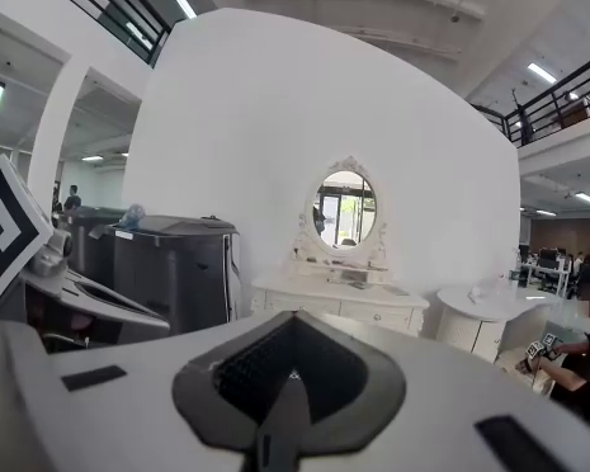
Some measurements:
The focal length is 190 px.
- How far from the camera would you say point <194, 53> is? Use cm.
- ~140.2 cm
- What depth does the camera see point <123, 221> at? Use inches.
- ~25.4 in
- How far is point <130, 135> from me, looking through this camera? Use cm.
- ~201.3 cm
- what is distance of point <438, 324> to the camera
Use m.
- ~1.280 m
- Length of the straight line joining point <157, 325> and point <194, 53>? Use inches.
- ~101.3 in
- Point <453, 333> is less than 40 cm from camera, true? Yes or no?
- no
